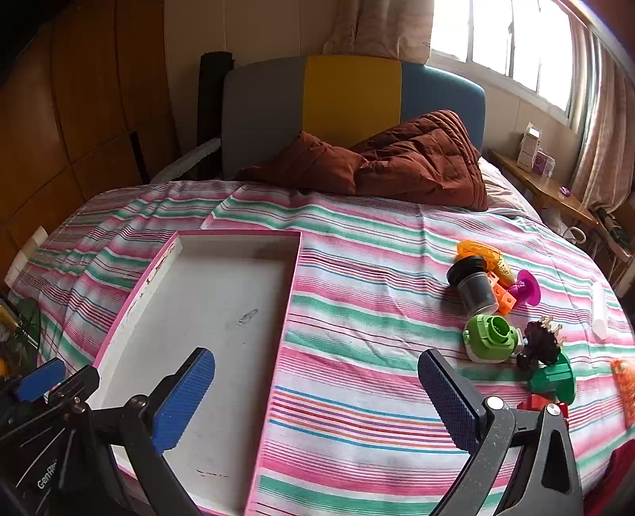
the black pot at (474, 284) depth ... 0.24 m.
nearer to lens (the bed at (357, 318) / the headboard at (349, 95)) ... The bed.
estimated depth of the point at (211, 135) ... 0.95 m.
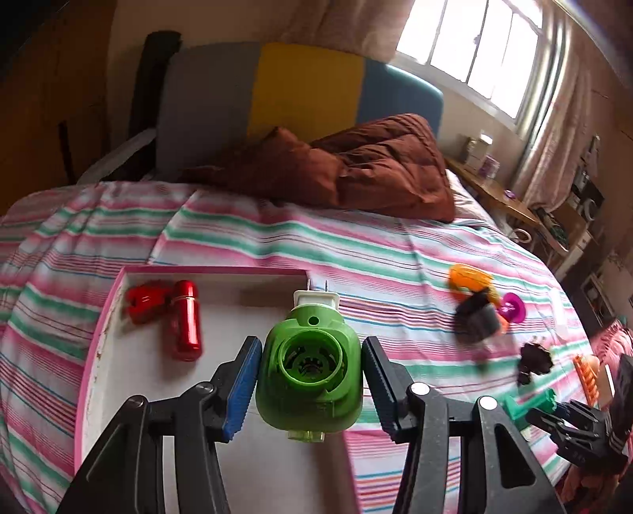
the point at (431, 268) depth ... 0.33 m.
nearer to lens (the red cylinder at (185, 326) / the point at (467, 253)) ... The red cylinder at (185, 326).
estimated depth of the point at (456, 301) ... 0.30 m.
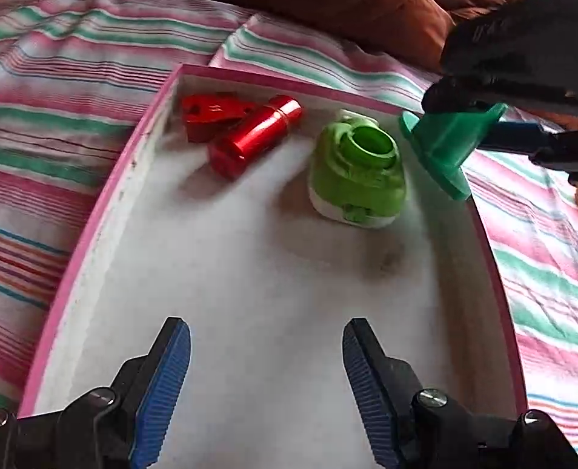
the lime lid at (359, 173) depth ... 0.18 m.
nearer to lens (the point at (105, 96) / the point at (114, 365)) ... The point at (114, 365).
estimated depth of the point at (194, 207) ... 0.19 m.
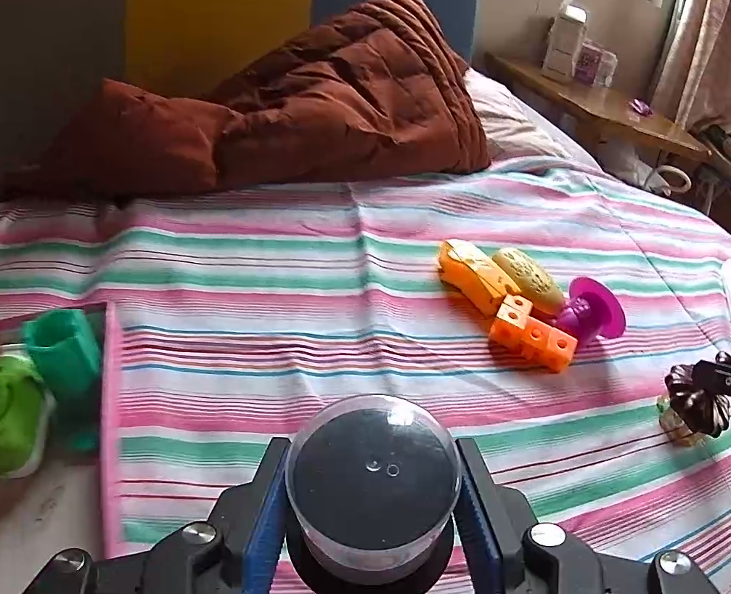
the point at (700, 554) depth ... 0.18 m.
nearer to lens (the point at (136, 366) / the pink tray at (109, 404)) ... The pink tray at (109, 404).
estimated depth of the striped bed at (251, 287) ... 0.31 m.
